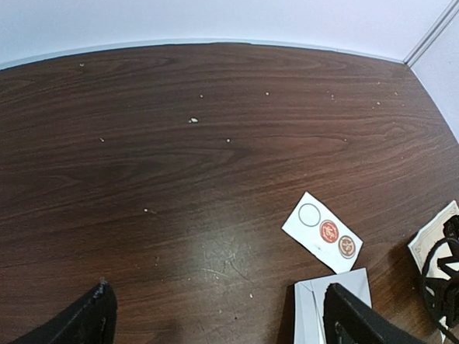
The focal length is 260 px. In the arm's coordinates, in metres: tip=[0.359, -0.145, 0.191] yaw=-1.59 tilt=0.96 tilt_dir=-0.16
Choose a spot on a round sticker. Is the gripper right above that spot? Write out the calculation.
Round sticker: pixel (328, 231)
Spot straight below the gripper: (184, 300)
Gap right in the picture ≈ 0.185 m
Gap up in the picture ≈ 0.084 m
Picture right, in the arm's axes = (cos(yaw), sin(yaw)) = (cos(-1.59), sin(-1.59)) = (-0.019, -1.000)
Picture up, in the arm's axes = (-sin(yaw), cos(yaw)) = (1.000, -0.019)
Move = gap right × picture right + gap up × picture up = 0.185 × (-0.019, -1.000) + 0.084 × (1.000, -0.019) = (0.080, -0.187) m
Goal = tip + move = (0.359, -0.145) + (0.080, -0.187) = (0.439, -0.332) m
Distance to move = √(0.080² + (-0.187)²) = 0.203 m
Lined up (within 0.02 m)? 0.203 ≥ 0.02, so no
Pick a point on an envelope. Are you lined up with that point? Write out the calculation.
Envelope: pixel (309, 291)
Spot straight below the gripper: (184, 300)
Gap right in the picture ≈ 0.149 m
Gap up in the picture ≈ 0.006 m
Picture right, in the arm's axes = (cos(yaw), sin(yaw)) = (cos(-1.59), sin(-1.59)) = (-0.019, -1.000)
Picture up, in the arm's axes = (-sin(yaw), cos(yaw)) = (1.000, -0.019)
Move = gap right × picture right + gap up × picture up = 0.149 × (-0.019, -1.000) + 0.006 × (1.000, -0.019) = (0.003, -0.149) m
Goal = tip + move = (0.359, -0.145) + (0.003, -0.149) = (0.362, -0.294) m
Distance to move = √(0.003² + (-0.149)²) = 0.149 m
Lined up (within 0.02 m)? 0.149 ≥ 0.02, so no
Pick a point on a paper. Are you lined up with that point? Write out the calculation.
Paper: pixel (311, 224)
Spot straight below the gripper: (184, 300)
Gap right in the picture ≈ 0.159 m
Gap up in the picture ≈ 0.093 m
Picture right, in the arm's axes = (cos(yaw), sin(yaw)) = (cos(-1.59), sin(-1.59)) = (-0.019, -1.000)
Picture up, in the arm's axes = (-sin(yaw), cos(yaw)) = (1.000, -0.019)
Move = gap right × picture right + gap up × picture up = 0.159 × (-0.019, -1.000) + 0.093 × (1.000, -0.019) = (0.090, -0.161) m
Goal = tip + move = (0.359, -0.145) + (0.090, -0.161) = (0.449, -0.306) m
Distance to move = √(0.090² + (-0.161)²) = 0.184 m
Lined up (within 0.02 m)? 0.184 ≥ 0.02, so no
